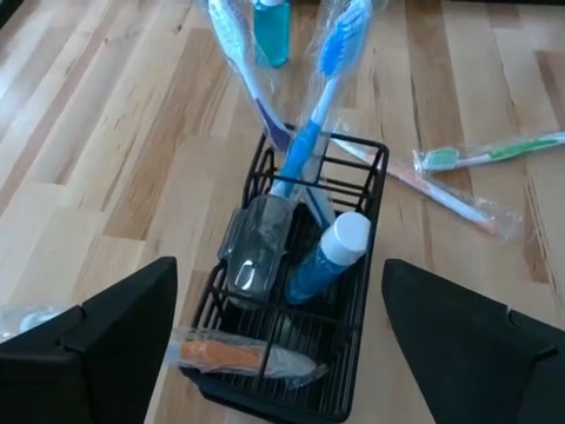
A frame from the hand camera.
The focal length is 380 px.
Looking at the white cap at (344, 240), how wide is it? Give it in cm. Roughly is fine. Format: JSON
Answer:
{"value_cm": 3}
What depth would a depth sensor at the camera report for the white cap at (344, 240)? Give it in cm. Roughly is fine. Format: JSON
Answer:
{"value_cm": 19}
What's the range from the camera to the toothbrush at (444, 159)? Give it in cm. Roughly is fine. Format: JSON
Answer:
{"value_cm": 32}
